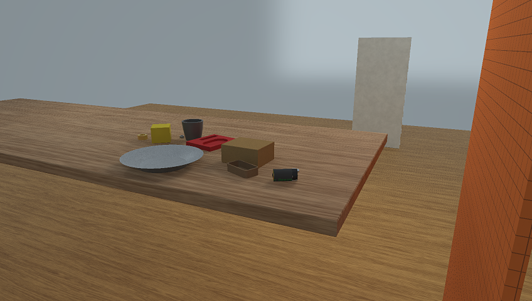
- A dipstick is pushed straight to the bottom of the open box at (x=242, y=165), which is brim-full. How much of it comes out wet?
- 0.6 inches
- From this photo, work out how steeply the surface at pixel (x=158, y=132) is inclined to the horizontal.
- 90 degrees
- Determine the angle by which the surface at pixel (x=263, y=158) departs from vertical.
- 0 degrees
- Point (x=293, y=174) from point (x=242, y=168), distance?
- 5.3 inches
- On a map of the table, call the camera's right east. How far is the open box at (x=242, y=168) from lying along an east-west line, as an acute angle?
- 48 degrees
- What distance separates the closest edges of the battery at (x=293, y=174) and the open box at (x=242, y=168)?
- 1.5 inches
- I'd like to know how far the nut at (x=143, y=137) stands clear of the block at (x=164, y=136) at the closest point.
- 0.7 inches
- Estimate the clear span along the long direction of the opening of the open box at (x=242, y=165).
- 2.6 inches
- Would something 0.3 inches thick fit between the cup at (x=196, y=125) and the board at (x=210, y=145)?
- yes
